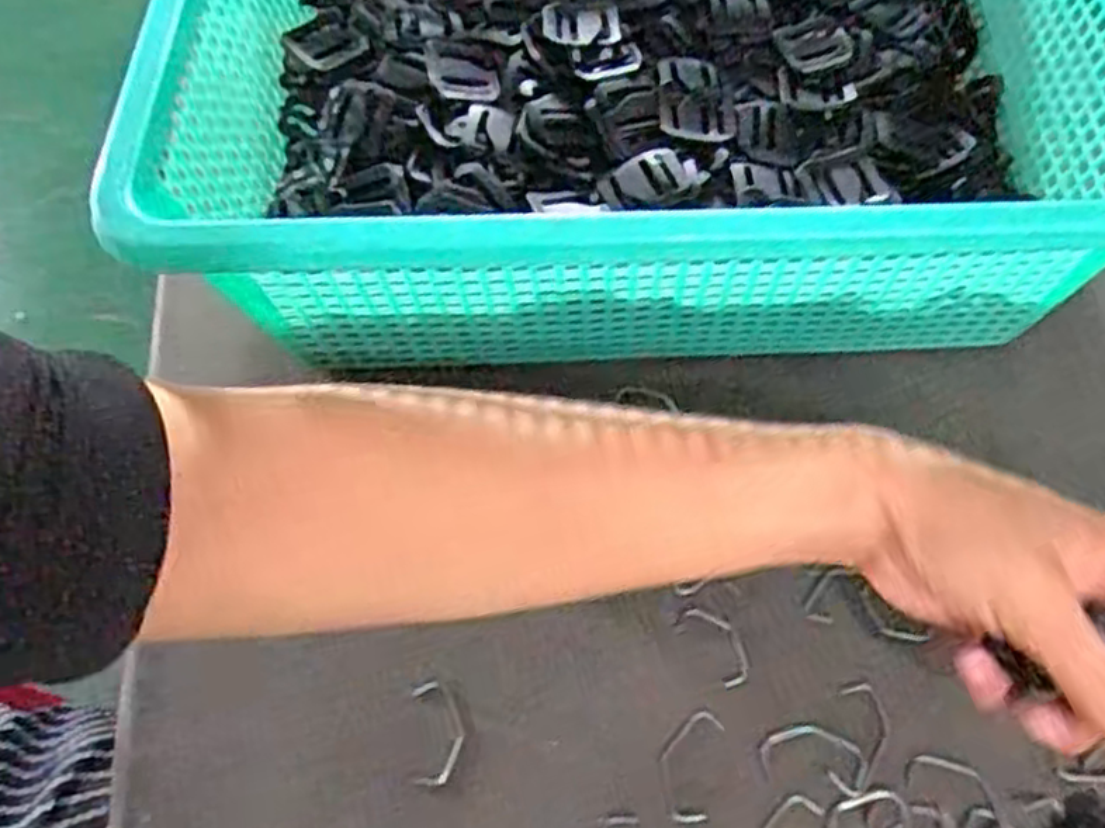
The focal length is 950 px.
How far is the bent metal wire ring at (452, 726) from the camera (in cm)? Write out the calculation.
Edges: (436, 678), (439, 791)
True size: about 4.0 cm
Size in pixels = sqrt((439 - 436)^2 + (791 - 678)^2) = 113 px
Depth = focal length * true size / size in pixels = 950 * 4.0 / 113 = 33.6 cm
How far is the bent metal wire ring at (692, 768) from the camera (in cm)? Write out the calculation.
Edges: (699, 710), (686, 826)
True size: about 4.2 cm
Size in pixels = sqrt((699 - 686)^2 + (826 - 710)^2) = 117 px
Depth = focal length * true size / size in pixels = 950 * 4.2 / 117 = 34.1 cm
